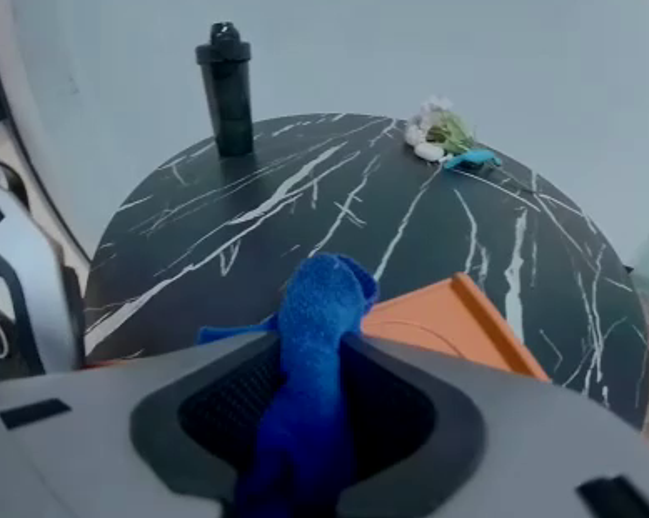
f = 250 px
- Depth estimate for the surface at (99, 363), please.
A. 0.162 m
B. 0.110 m
C. 0.238 m
D. 0.075 m
- A
- Work out how far the surface at (421, 337) is from the surface at (232, 378).
A. 0.418 m
B. 0.846 m
C. 0.102 m
D. 0.207 m
- C
- Checking: how far is the surface at (291, 169) from my camera right now?
A. 0.566 m
B. 0.838 m
C. 0.383 m
- C
